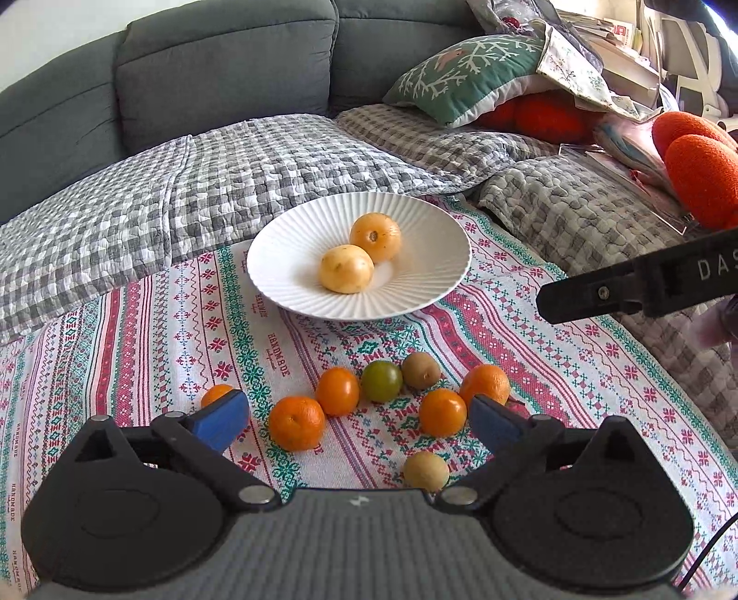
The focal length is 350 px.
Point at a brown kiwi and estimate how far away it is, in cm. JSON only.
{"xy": [420, 370], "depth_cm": 24.2}
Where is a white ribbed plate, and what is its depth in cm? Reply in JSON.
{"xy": [277, 286], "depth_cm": 29.5}
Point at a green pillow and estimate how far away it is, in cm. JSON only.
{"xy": [461, 79], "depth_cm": 46.3}
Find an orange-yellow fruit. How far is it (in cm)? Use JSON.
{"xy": [375, 238], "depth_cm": 33.0}
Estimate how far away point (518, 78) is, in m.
0.439
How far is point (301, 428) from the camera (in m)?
0.205
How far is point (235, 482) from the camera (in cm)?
6.5
